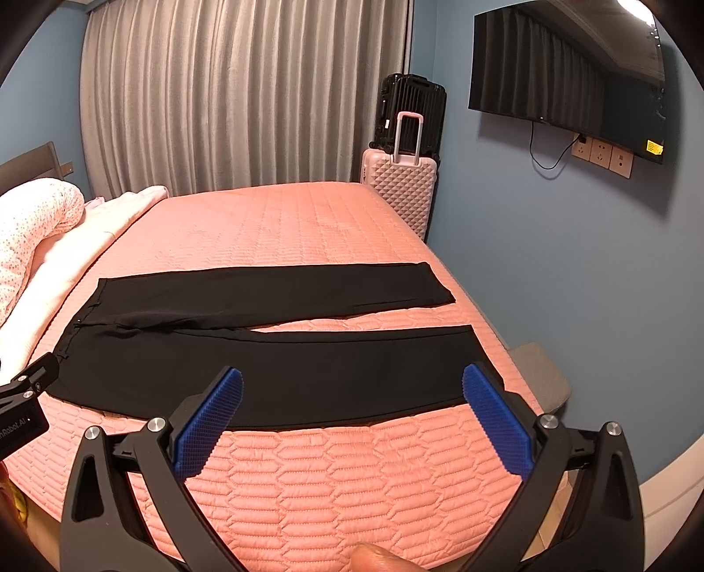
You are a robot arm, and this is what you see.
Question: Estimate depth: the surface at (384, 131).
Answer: about 1.34 metres

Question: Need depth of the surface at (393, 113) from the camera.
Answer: about 1.23 metres

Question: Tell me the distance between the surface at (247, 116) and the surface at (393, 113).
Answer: about 0.87 metres

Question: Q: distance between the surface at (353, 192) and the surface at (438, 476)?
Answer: about 1.12 metres

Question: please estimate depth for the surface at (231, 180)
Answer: about 1.53 metres

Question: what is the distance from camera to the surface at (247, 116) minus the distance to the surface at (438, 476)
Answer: about 1.07 metres

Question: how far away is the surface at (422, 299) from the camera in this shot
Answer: about 0.53 metres

